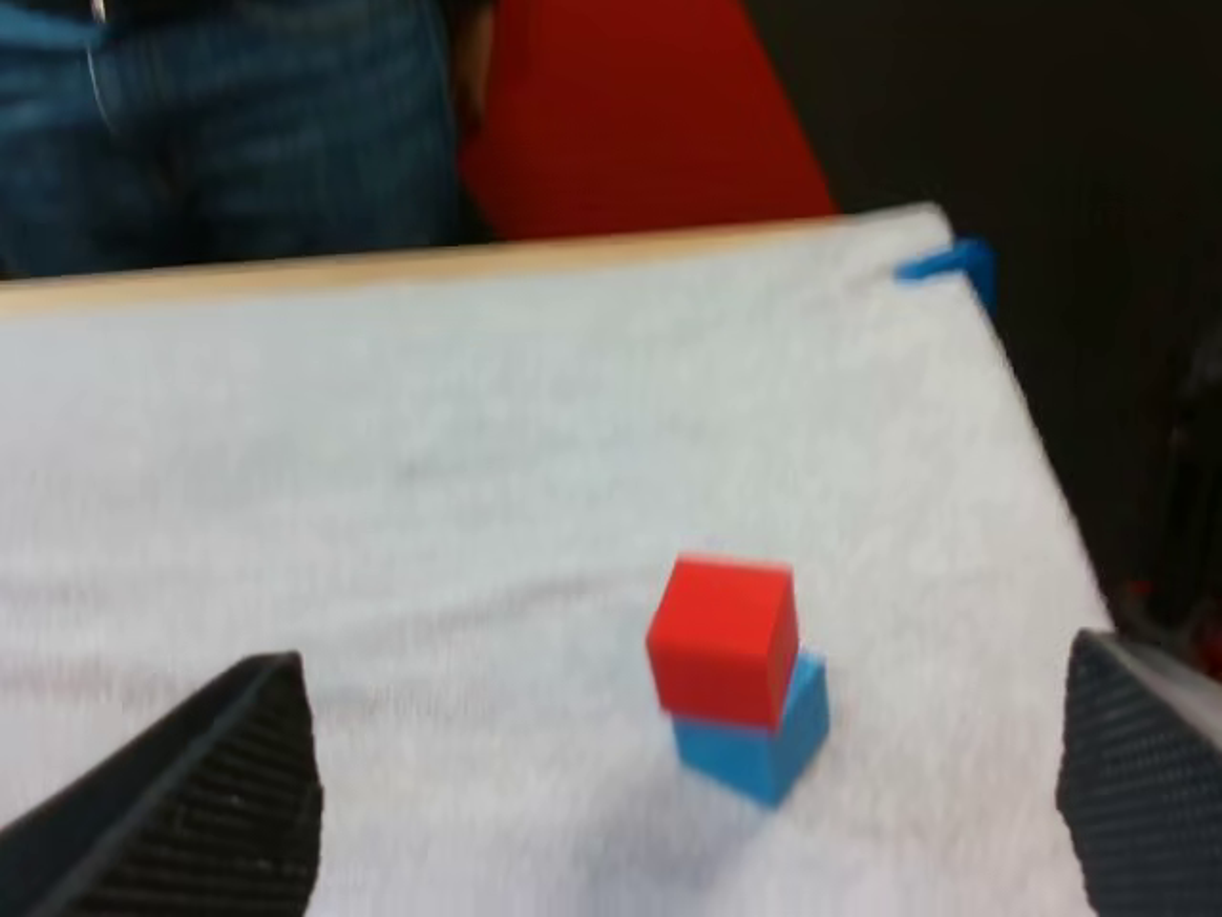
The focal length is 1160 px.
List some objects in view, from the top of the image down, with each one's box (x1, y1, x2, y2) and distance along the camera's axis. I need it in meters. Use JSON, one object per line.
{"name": "white tablecloth", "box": [0, 210, 1104, 917], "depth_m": 0.537}
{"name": "blue clamp", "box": [895, 239, 997, 319], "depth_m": 0.656}
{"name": "red cube", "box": [647, 556, 798, 732], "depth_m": 0.361}
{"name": "blue cube", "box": [672, 651, 831, 806], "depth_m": 0.385}

